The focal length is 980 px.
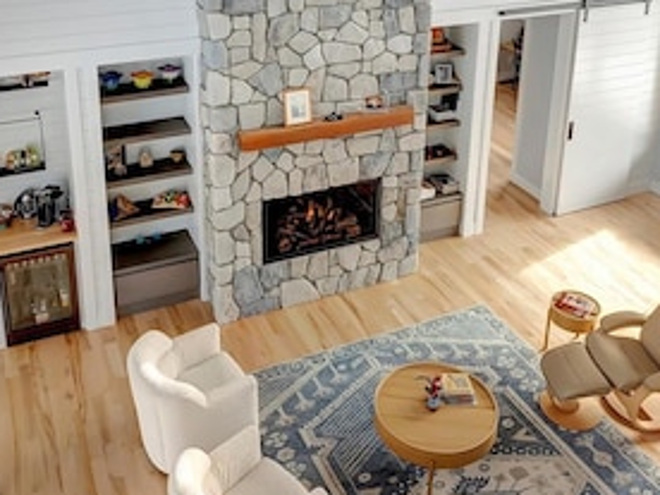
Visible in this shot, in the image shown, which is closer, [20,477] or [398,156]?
[20,477]

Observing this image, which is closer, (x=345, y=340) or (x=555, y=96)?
(x=345, y=340)

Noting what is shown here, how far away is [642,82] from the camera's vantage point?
9.44m

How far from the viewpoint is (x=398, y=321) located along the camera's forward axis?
7801 millimetres

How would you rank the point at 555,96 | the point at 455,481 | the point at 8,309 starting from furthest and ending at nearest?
1. the point at 555,96
2. the point at 8,309
3. the point at 455,481

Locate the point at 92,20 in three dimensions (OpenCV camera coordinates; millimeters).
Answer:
(-1563, -1518, 6897)

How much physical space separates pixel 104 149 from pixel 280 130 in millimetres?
1307

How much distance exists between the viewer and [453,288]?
8295mm

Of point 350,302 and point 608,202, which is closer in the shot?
point 350,302

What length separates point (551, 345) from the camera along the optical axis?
7.48m

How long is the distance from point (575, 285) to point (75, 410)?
13.7ft

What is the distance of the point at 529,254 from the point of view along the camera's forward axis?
8837 millimetres

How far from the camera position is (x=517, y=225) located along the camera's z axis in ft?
30.8

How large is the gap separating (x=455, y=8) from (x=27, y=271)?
391 cm

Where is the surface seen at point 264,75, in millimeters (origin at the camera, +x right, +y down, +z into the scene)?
(-454, -1239, 7232)

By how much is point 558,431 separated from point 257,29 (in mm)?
3492

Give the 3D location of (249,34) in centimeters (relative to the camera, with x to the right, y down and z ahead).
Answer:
(-54, -149, 704)

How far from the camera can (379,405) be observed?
234 inches

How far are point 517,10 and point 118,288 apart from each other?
159 inches

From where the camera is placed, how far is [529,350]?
7.36 metres

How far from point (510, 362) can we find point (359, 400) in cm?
123

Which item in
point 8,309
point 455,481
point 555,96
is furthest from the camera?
point 555,96

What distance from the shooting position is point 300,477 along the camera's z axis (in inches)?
241
